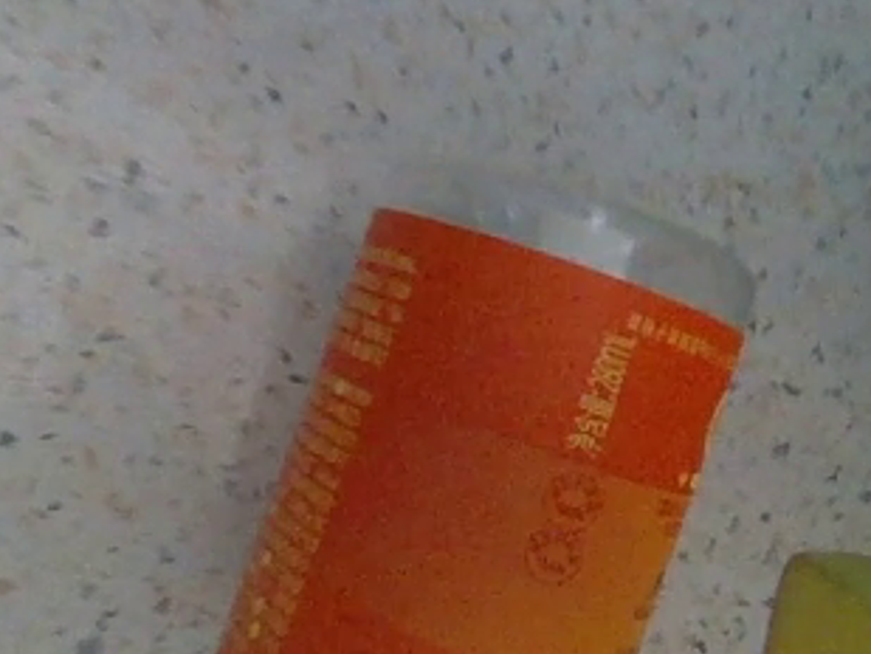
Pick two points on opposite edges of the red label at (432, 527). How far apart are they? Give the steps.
Actual size ≈ 5.2 cm
Opposite edges: (282, 476), (649, 603)
Size in the image = √((649 − 282)² + (603 − 476)²) = 388 px
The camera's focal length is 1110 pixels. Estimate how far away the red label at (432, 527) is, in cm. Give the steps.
Depth = focal length × actual size / size in the image = 1110 × 5.2 / 388 = 14.9 cm
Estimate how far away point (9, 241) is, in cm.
19.6
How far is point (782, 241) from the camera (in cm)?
21.5
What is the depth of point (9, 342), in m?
0.194
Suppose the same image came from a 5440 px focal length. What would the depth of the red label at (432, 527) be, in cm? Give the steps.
Depth = focal length × actual size / size in the image = 5440 × 5.2 / 388 = 72.9 cm
